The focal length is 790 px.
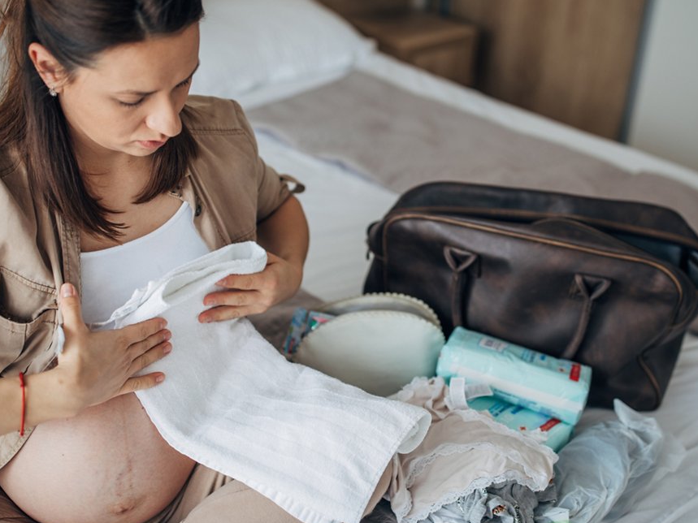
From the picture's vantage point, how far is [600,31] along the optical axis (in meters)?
2.90

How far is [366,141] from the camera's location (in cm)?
206

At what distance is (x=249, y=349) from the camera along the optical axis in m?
1.03

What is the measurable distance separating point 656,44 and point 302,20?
1.30 meters

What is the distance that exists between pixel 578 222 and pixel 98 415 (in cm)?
77

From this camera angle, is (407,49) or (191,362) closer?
(191,362)

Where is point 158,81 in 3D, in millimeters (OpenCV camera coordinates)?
(-197, -187, 831)

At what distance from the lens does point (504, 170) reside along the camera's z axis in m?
1.93

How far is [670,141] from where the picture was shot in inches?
113

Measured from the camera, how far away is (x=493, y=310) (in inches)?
49.7

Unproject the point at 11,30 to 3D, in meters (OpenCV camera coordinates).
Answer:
(-0.36, -0.25, 0.86)

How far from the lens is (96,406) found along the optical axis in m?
0.93

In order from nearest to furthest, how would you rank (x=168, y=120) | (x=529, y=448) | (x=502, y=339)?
1. (x=168, y=120)
2. (x=529, y=448)
3. (x=502, y=339)

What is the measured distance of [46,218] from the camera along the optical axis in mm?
908

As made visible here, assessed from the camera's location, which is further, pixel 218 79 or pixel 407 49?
pixel 407 49

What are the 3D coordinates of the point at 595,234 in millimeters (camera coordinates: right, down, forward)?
(387, -43, 1219)

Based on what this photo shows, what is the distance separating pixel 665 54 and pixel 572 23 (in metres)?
0.39

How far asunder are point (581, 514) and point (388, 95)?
1580 mm

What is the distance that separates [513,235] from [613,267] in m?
0.16

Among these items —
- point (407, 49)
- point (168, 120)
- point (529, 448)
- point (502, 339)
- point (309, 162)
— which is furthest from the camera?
point (407, 49)

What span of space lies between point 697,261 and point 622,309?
16cm

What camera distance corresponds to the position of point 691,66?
8.91ft

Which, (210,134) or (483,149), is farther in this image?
(483,149)
